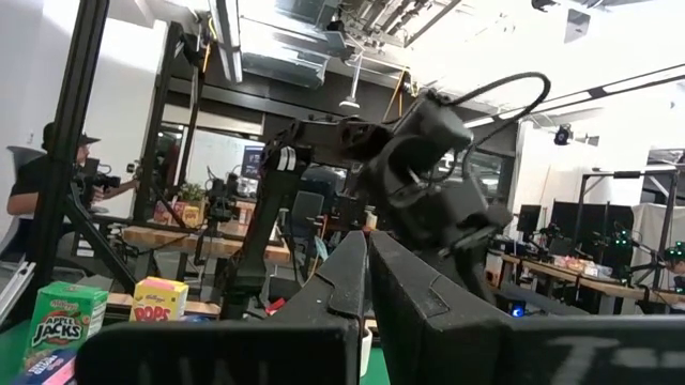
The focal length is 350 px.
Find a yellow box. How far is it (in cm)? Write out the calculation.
Location: (161, 295)
Endpoints: (134, 297), (185, 306)
Size in pixels = sqrt((185 - 134)**2 + (306 - 297)**2) = 52 px
Physical size ~ 8.3 cm
Distance = focal length * physical size / size in pixels = 350 * 8.3 / 52 = 55.9 cm
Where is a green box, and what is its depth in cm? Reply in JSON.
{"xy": [67, 319], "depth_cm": 48.1}
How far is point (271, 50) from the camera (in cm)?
439.7
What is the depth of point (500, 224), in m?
0.370
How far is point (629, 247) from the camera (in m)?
3.231
